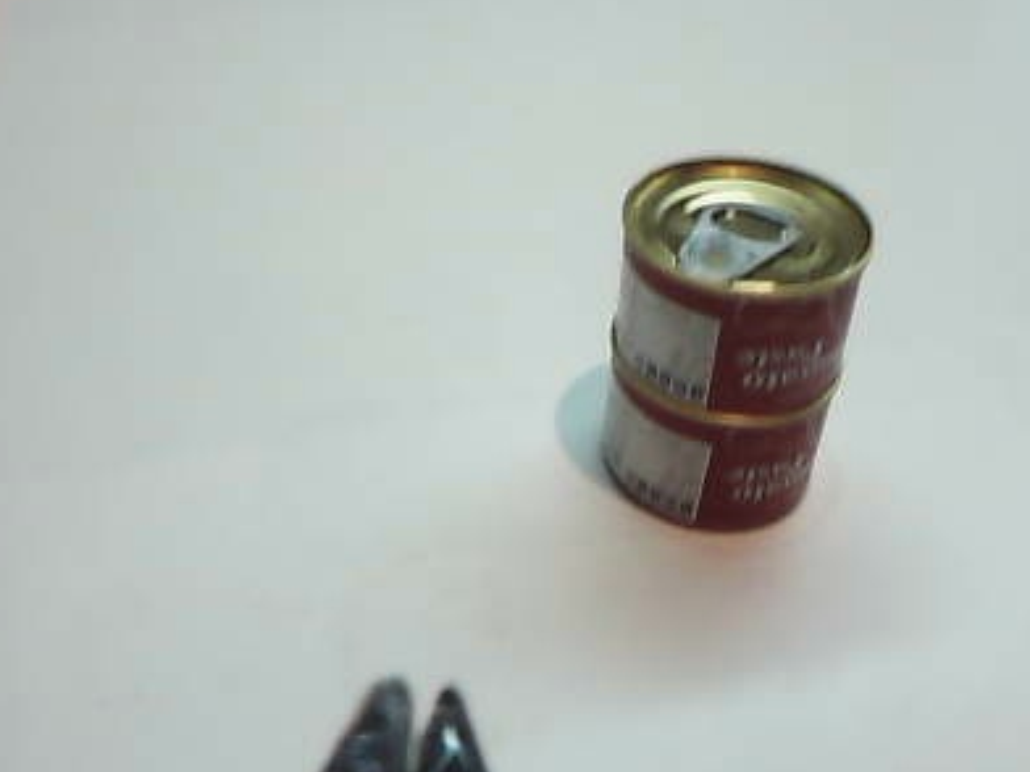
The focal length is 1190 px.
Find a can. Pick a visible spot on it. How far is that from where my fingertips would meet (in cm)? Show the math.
Where the fingertips would meet: at (417, 733), depth ≈ 9.5 cm
Can: at (742, 250), depth ≈ 24.8 cm
Forward = object depth − fingertip depth = 24.8 − 9.5 = 15.3 cm
Right of the fingertips ≈ 5.3 cm
Down from the fingertips ≈ -3.9 cm
Straight-line distance = √(forward² + right² + down²) = √(15.3² + 5.3² + (-3.9)²) = 16.7 cm
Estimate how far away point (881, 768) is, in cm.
23.5
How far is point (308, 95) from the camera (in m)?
0.450
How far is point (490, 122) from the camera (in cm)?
44.0
